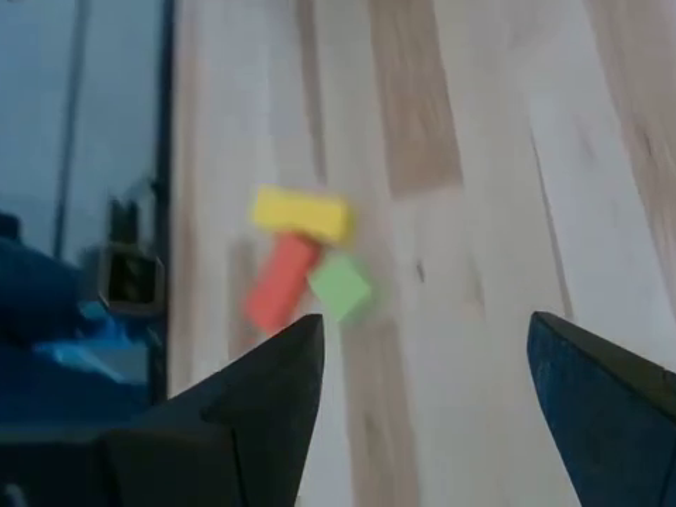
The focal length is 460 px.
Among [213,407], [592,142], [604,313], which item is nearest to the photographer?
[213,407]

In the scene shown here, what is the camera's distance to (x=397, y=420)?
25.4 centimetres

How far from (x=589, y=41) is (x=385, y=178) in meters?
0.142

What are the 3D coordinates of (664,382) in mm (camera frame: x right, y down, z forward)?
(50, 20, 65)

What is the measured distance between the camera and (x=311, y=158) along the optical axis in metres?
0.326

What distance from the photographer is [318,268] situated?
0.298m

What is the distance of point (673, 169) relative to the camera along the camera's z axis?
21.4 centimetres

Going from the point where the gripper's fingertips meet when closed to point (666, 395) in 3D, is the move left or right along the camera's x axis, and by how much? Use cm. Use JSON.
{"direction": "right", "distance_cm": 2.6}

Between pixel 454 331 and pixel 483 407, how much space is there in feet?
0.140

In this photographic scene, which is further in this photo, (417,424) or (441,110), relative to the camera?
(441,110)

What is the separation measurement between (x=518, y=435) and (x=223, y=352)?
0.199 meters

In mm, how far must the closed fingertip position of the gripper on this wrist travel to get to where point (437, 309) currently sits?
155

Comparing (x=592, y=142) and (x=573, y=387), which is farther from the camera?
(x=592, y=142)

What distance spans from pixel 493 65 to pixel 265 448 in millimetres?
273

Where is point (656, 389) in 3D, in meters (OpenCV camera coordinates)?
(0.047, 0.020, 0.063)

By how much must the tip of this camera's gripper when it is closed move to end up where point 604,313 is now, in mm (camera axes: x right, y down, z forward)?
(111, 10, 108)

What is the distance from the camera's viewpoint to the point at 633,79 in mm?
233

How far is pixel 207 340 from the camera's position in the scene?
13.11 inches

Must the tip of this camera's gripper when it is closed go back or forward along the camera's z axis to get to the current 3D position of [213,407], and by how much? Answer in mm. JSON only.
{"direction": "back", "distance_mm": 42}

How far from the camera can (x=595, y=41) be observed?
0.248 metres

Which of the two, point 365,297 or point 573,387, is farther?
point 365,297

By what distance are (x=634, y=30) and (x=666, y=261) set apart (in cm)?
13.2

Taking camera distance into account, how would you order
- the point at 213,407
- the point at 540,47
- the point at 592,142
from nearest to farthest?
1. the point at 213,407
2. the point at 592,142
3. the point at 540,47

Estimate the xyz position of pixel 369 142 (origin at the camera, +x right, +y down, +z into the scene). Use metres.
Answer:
(0.022, -0.074, 0.306)

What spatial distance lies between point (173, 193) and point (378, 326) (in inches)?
8.38

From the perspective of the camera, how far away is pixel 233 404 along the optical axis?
0.066 metres

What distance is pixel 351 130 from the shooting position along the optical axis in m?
0.315
